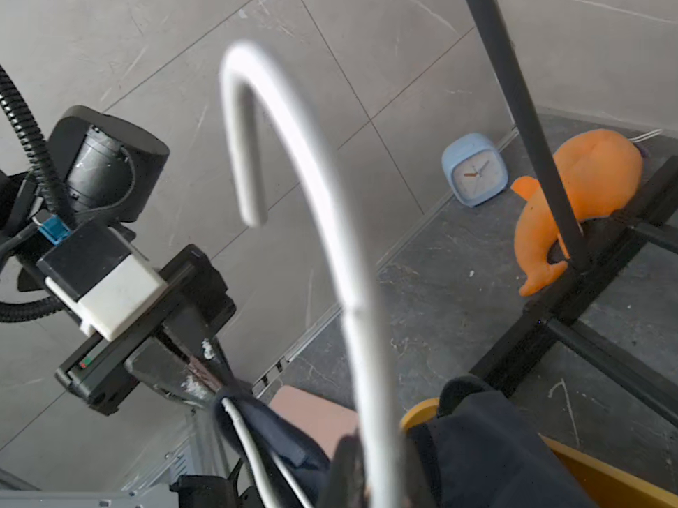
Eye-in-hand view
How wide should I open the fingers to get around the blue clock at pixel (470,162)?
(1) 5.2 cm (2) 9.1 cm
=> (2) 9.1 cm
